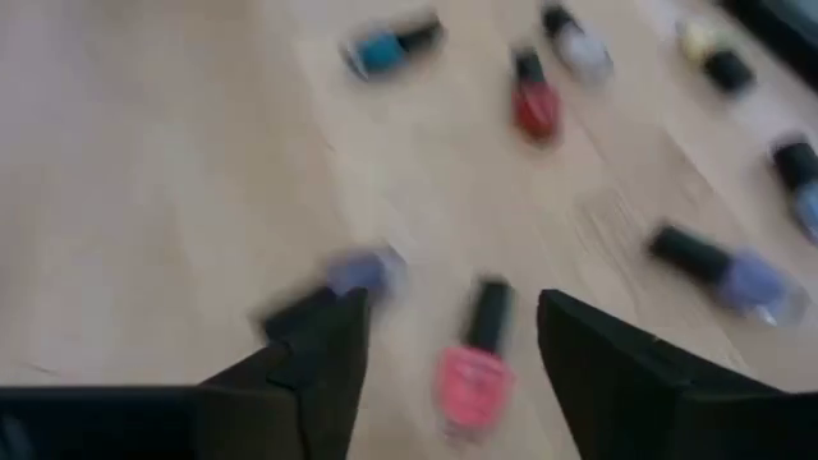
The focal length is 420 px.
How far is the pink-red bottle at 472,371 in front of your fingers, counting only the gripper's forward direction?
1.1 inches

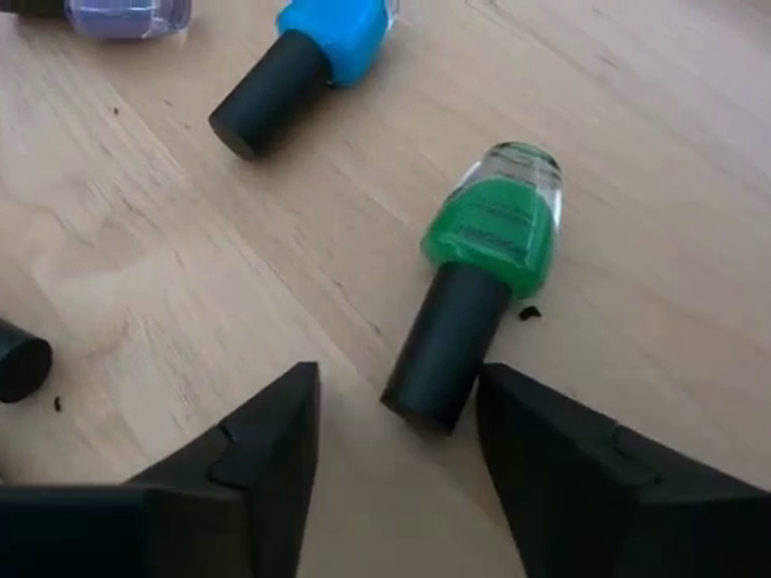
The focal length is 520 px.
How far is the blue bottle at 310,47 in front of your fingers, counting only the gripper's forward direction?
1.3 inches

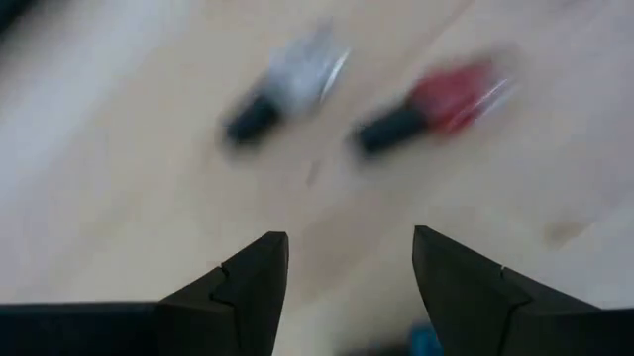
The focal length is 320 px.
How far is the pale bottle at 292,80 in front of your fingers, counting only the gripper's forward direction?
1.6 inches

